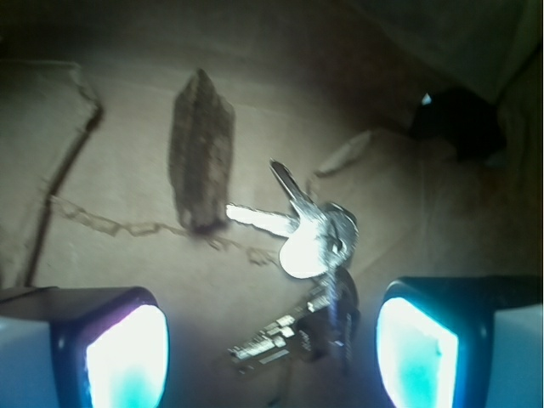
depth of the surface at (186, 48) (cm): 11.8
depth of the surface at (340, 90) (cm): 12.8
depth of the surface at (188, 66) (cm): 12.0
